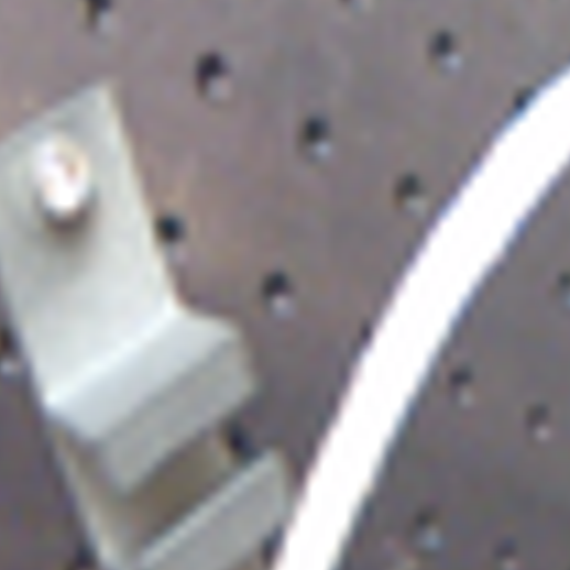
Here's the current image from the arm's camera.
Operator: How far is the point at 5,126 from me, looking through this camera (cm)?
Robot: 19.5 centimeters
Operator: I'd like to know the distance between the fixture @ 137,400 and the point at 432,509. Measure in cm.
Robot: 8.7 centimeters
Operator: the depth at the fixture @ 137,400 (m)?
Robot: 0.184 meters
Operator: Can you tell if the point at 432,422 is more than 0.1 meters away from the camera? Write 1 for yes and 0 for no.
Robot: 1
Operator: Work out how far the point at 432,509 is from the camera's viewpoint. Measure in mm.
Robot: 247 millimeters
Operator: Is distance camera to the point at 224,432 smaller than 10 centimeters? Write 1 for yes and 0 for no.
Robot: 0
